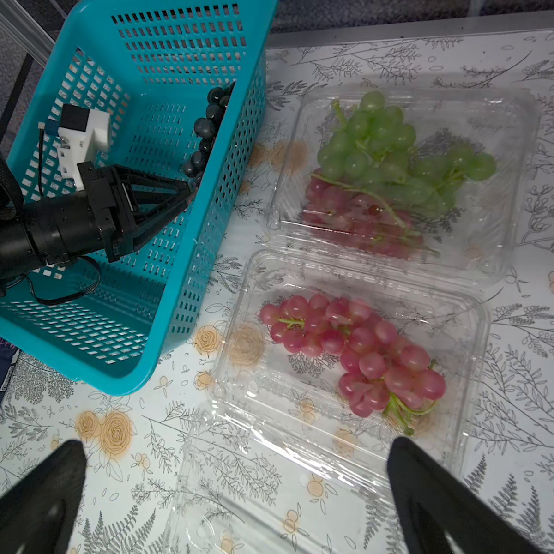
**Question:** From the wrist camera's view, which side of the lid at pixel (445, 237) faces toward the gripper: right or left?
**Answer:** Left

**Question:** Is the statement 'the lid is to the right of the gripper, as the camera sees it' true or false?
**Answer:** True

